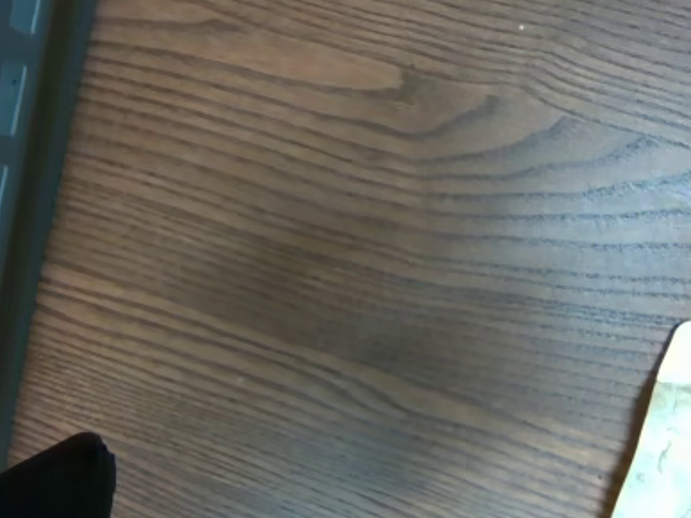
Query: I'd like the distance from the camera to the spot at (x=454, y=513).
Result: 24.2 cm
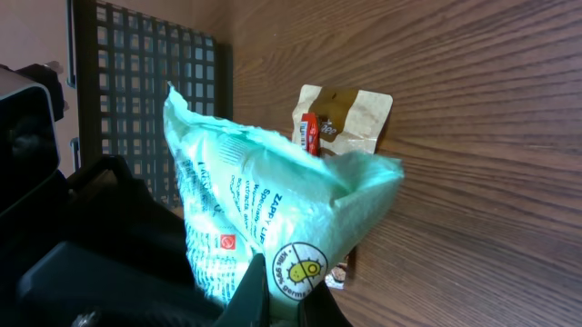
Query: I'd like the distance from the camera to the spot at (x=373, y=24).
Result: 30.4 cm
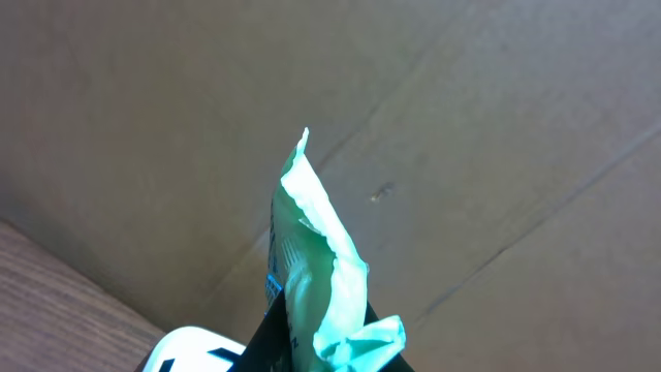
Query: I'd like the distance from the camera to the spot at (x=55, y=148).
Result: 27.5 cm
